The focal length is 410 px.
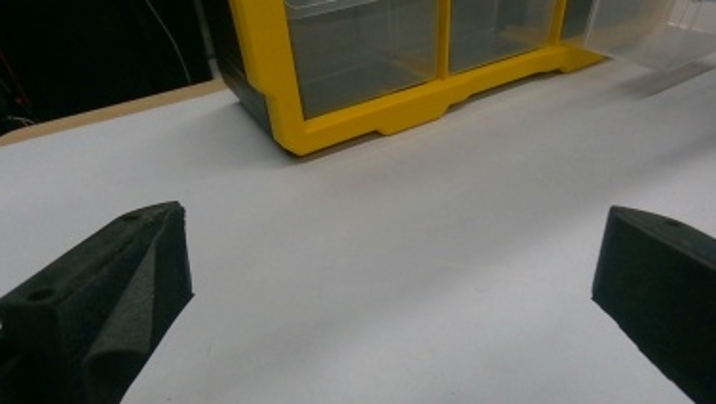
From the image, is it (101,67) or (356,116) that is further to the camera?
(101,67)

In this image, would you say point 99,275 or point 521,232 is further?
point 521,232

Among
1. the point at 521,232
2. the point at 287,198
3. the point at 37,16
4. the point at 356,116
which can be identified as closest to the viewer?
the point at 521,232

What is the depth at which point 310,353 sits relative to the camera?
163mm

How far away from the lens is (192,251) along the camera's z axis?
0.217m

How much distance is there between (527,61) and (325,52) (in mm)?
182

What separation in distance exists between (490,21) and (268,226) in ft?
0.758

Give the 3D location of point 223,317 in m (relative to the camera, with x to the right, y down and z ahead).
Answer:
(-0.060, 0.051, 0.180)

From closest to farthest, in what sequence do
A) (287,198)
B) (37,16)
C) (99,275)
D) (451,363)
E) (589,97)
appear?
1. (99,275)
2. (451,363)
3. (287,198)
4. (589,97)
5. (37,16)

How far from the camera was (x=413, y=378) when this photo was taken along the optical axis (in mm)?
152

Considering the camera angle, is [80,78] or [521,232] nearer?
[521,232]

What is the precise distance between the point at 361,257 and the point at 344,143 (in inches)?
4.72

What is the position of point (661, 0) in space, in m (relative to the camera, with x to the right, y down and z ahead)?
(0.210, -0.139, 0.286)

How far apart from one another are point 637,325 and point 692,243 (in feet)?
0.064

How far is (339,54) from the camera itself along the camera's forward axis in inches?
10.38

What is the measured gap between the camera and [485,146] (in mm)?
284

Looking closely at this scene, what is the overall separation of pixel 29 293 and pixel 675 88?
42.3 cm

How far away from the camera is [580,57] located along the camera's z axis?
370mm

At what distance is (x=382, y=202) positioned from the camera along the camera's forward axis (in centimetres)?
24.2

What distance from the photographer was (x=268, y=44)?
0.229 metres

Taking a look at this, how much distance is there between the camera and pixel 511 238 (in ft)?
0.687

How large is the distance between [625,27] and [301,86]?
0.808 feet

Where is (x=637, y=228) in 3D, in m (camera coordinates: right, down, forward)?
(0.053, 0.005, 0.079)
